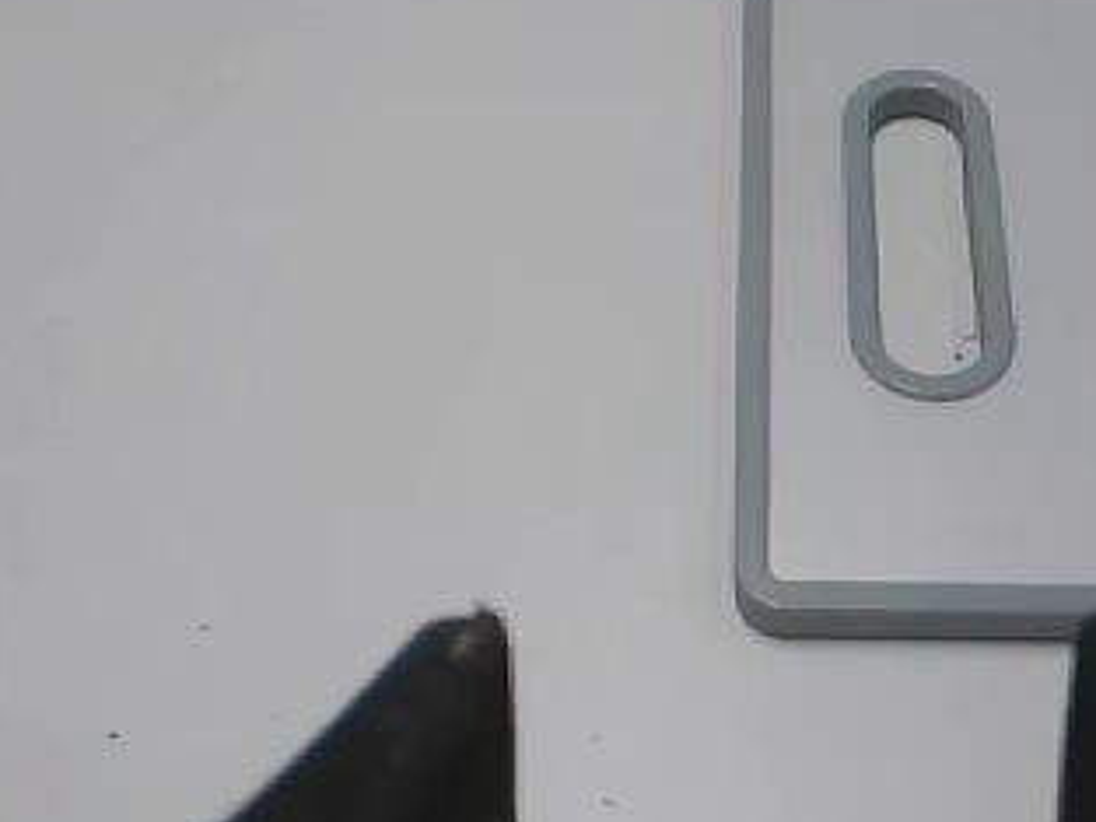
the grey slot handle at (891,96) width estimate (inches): 1.5
